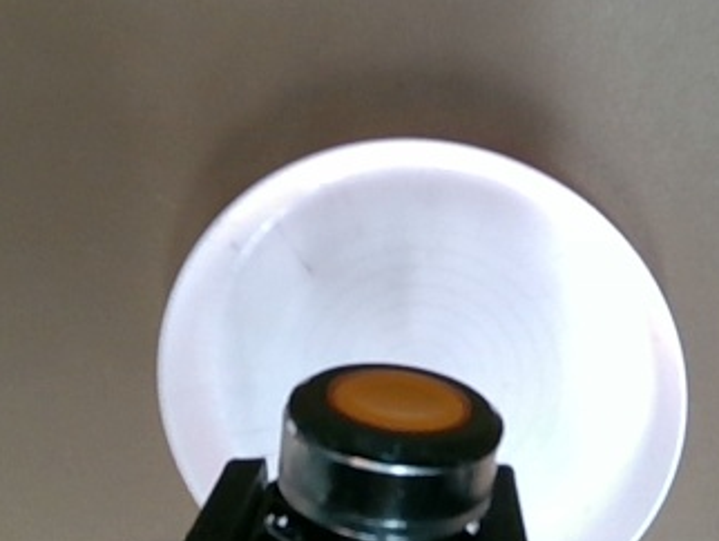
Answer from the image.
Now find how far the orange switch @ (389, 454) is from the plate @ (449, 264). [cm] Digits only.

17.3

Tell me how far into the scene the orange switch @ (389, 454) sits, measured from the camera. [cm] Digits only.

13.4

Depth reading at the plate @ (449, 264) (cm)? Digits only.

30.2

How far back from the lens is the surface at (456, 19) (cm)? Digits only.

28.2

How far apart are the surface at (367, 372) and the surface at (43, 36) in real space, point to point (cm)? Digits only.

21.7

